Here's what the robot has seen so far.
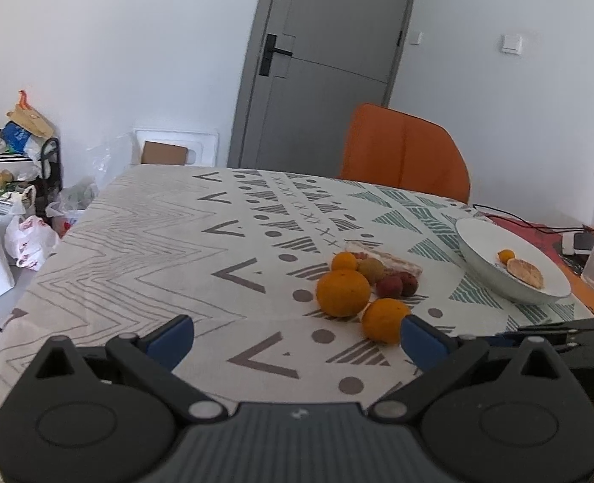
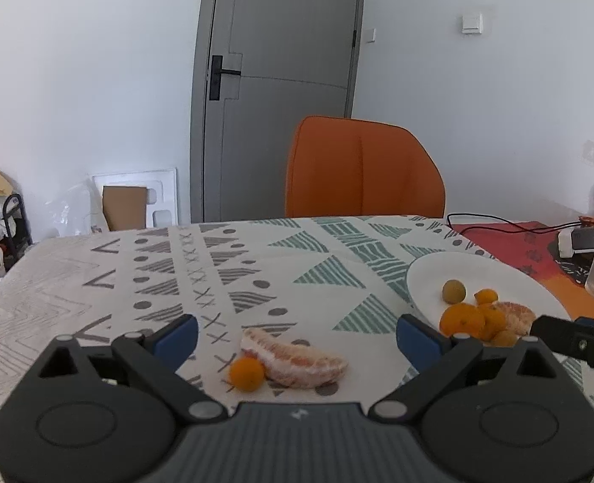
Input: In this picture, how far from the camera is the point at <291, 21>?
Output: About 1.36 m.
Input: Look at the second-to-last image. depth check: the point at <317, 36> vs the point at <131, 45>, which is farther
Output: The point at <317, 36>.
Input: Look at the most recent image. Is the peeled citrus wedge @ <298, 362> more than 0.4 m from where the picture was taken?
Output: No.
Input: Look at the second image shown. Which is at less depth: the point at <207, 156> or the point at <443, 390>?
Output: The point at <443, 390>.
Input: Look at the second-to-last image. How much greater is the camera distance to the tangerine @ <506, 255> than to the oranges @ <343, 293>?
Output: About 0.17 m.
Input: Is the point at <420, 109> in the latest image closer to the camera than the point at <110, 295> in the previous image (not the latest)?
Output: No.
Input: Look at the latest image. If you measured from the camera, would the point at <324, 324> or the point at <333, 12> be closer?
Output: The point at <324, 324>.
